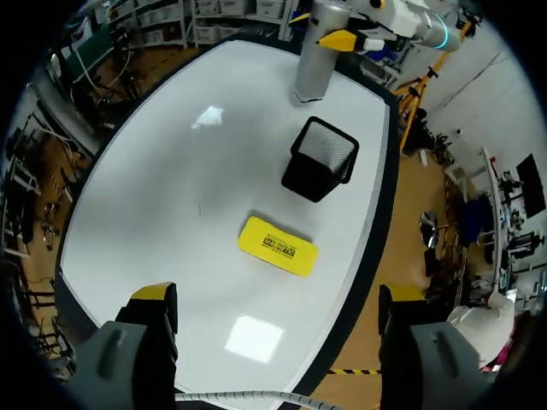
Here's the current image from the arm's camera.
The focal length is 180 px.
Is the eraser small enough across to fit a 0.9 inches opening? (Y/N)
N.

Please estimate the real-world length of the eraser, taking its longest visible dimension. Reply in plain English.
Best guess, 4 inches.

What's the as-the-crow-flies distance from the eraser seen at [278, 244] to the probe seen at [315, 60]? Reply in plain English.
I'd say 11 inches.

